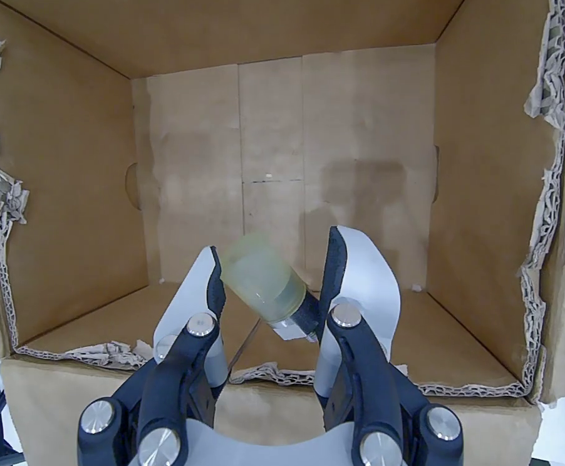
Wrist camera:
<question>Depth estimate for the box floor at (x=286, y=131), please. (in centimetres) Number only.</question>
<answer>29.0</answer>
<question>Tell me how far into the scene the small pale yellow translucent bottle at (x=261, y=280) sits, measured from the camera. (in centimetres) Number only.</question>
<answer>11.0</answer>
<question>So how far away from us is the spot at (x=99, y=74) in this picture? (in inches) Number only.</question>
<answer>10.3</answer>
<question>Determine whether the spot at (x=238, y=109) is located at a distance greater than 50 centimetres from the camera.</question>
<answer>no</answer>
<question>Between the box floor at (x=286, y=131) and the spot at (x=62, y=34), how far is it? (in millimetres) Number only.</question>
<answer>187</answer>
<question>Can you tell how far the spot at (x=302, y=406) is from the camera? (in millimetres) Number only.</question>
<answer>152</answer>
